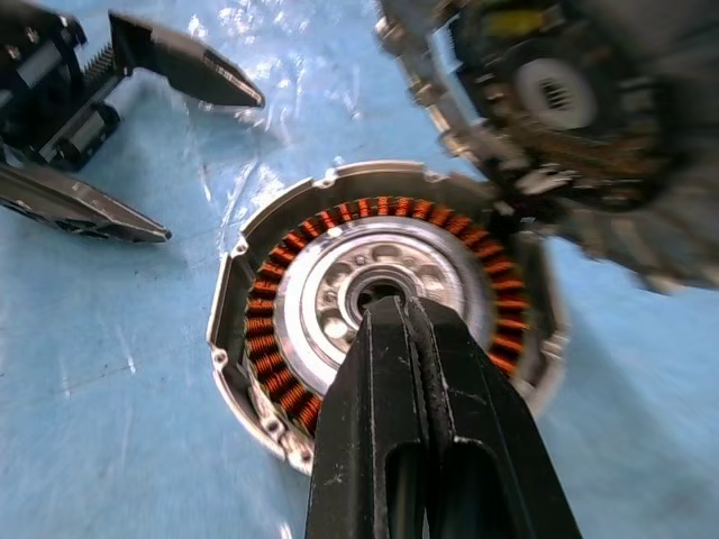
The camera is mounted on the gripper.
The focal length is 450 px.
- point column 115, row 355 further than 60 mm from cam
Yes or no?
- Yes
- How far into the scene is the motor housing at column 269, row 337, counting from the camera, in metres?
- Approximately 0.118 m
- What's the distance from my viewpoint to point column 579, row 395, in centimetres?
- Approximately 13.0 cm
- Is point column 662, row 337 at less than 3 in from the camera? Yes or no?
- No
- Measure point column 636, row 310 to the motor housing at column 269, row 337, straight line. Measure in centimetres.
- Approximately 11.7 cm
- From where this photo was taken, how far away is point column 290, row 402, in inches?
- Approximately 4.1 in
